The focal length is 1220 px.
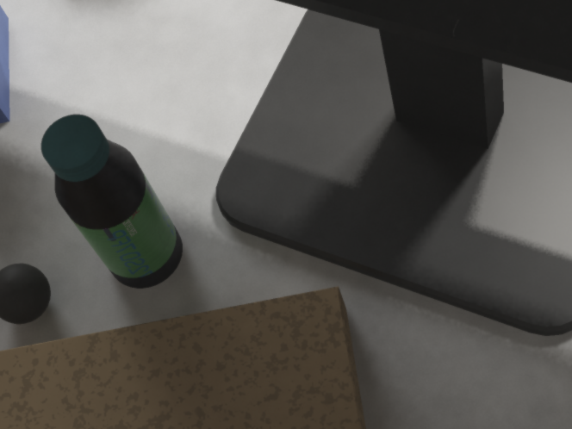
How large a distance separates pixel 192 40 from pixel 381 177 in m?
0.161

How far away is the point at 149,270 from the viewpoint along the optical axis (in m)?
0.667

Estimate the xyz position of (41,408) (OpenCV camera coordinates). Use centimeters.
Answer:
(-12.5, 9.9, 62.7)

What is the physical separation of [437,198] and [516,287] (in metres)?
0.067

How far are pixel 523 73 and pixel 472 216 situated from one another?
94mm

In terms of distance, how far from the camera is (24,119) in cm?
75.1

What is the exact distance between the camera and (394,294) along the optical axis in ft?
2.152

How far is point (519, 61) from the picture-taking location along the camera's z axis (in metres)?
0.564

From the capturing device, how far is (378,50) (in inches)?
28.17

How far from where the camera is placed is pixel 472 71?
609 mm

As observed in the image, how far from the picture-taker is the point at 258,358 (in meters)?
0.619

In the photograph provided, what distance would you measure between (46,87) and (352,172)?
0.209 metres

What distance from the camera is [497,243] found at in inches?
25.49

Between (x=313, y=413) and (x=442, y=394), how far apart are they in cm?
7.2

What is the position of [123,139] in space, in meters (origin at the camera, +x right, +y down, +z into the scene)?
(-0.097, -0.045, 0.731)

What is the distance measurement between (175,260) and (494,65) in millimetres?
205

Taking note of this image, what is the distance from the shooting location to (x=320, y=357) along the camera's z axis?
0.613m

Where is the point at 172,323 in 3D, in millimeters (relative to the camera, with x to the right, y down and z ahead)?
(-59, 57, 636)
